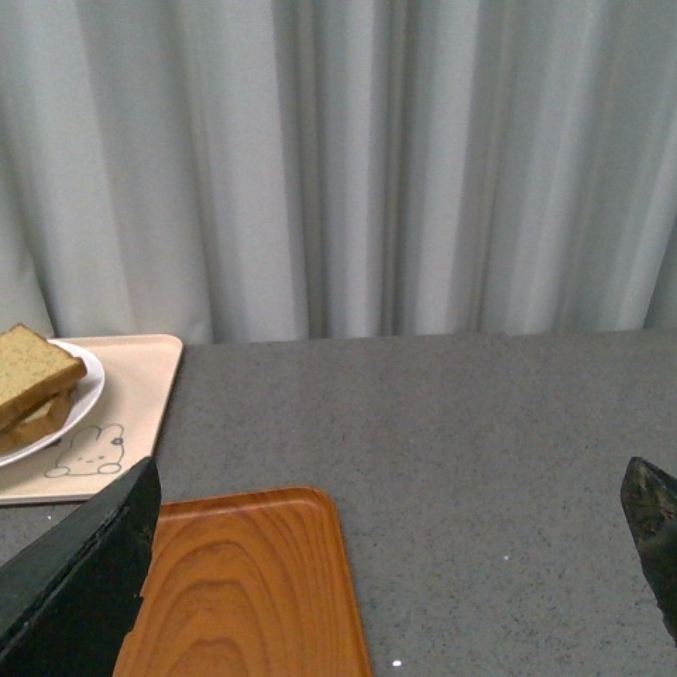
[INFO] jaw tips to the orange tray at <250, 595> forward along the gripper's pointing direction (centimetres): 18
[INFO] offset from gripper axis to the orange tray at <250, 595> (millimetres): 67 left; 281 down
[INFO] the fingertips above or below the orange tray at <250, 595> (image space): above
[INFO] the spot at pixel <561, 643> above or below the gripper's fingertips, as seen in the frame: below
